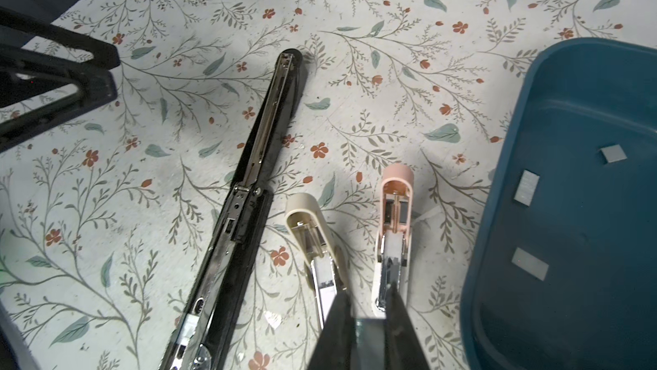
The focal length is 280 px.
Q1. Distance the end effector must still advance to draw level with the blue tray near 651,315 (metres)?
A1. Approx. 0.061 m.

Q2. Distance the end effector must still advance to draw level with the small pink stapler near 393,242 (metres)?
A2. Approx. 0.101 m.

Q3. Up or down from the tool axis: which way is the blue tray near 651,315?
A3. Down.

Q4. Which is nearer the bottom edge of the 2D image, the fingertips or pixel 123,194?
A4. The fingertips.

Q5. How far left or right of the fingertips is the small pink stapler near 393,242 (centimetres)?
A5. 2.1 cm right.

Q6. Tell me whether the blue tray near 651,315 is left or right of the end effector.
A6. Right.

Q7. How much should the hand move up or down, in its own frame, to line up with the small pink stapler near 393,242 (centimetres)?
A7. 7.1 cm down.

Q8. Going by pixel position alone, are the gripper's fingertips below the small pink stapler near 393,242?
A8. Yes.

